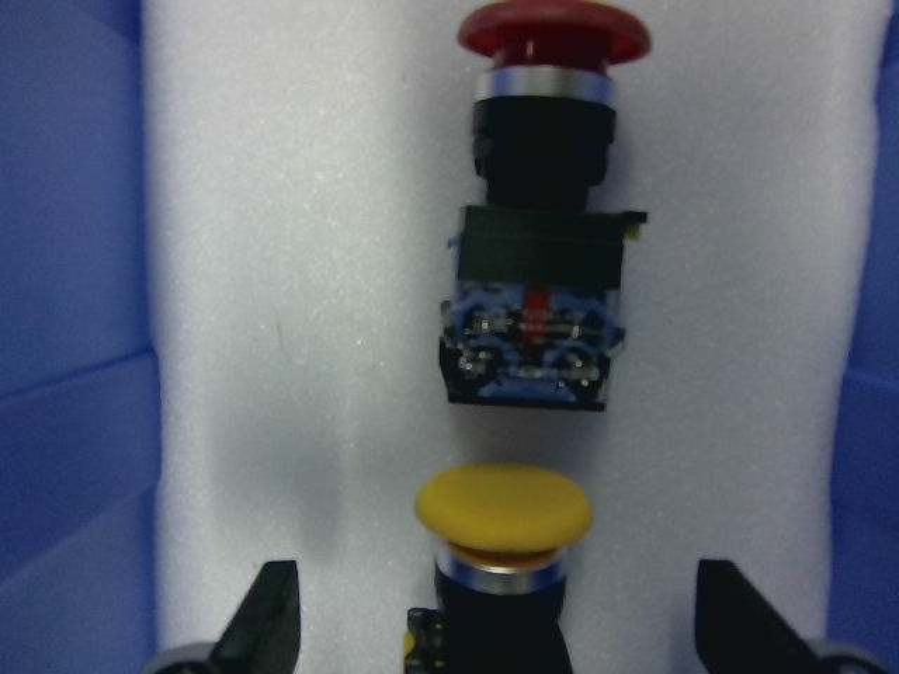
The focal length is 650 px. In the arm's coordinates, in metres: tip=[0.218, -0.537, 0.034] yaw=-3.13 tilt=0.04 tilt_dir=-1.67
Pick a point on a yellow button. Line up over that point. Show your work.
Yellow button: pixel (485, 506)
Going straight down, the gripper lands at: (503, 573)
Offset right in the image ≈ -0.005 m
Offset up in the image ≈ 0.023 m
Image right, in the arm's axes = (cos(yaw), sin(yaw)) = (cos(-3.13), sin(-3.13)) = (-1.000, -0.012)
Image up, in the arm's axes = (-sin(yaw), cos(yaw)) = (0.012, -1.000)
Move = offset right * image right + offset up * image up = -0.005 * (-1.000, -0.012) + 0.023 * (0.012, -1.000) = (0.005, -0.023) m
New position = tip + move = (0.218, -0.537) + (0.005, -0.023) = (0.223, -0.560) m
Length of the move = sqrt(0.005^2 + (-0.023)^2) = 0.024 m
Lined up to begin with (within 0.02 m)? 0.024 >= 0.02, so no
